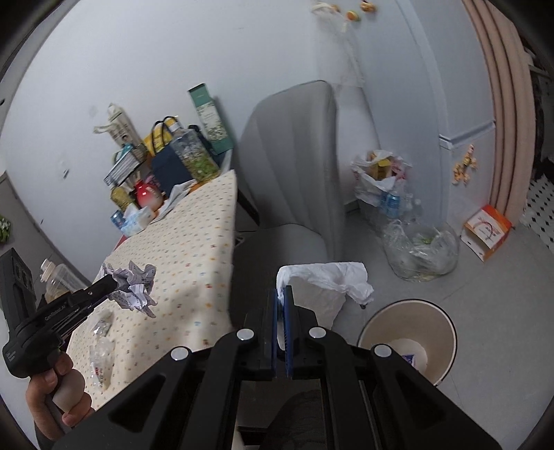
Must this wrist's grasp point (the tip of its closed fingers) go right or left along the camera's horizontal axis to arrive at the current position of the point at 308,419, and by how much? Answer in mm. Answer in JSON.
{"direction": "right", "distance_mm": 53}

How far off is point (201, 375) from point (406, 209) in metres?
1.009

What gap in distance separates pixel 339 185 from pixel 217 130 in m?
0.698

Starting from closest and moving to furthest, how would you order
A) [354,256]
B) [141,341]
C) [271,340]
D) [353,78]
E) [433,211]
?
[271,340]
[141,341]
[353,78]
[433,211]
[354,256]

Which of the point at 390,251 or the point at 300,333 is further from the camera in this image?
the point at 390,251

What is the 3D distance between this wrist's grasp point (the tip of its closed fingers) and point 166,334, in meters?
0.220

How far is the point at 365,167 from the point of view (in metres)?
0.970

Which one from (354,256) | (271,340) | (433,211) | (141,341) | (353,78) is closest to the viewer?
(271,340)

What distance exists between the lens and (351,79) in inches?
29.69

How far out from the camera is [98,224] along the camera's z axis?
1.088m

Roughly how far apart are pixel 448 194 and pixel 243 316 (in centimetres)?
89.5

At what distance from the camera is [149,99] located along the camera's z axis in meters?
0.744

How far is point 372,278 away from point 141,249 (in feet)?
3.179

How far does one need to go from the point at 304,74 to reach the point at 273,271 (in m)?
0.904

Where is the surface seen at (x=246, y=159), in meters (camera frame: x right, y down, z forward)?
(-0.110, -0.281, 0.723)

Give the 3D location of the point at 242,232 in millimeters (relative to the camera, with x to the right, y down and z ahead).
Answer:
(-209, -33, 1282)

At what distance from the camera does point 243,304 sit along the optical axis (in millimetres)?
625

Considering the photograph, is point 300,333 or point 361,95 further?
point 361,95

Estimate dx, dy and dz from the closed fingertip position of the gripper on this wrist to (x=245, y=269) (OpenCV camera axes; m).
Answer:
(-0.112, 0.074, 0.604)

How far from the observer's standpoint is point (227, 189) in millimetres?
534

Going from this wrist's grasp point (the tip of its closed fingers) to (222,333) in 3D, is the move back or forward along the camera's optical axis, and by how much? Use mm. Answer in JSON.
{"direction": "forward", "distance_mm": 126}

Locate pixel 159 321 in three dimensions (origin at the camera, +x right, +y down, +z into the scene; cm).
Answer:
(-18.0, 12.9, 27.2)

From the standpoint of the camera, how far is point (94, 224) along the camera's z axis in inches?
42.55

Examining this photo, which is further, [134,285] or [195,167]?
[195,167]

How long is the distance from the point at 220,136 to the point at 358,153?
0.739m

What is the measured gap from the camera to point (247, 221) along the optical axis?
4.108ft

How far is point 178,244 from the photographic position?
423mm
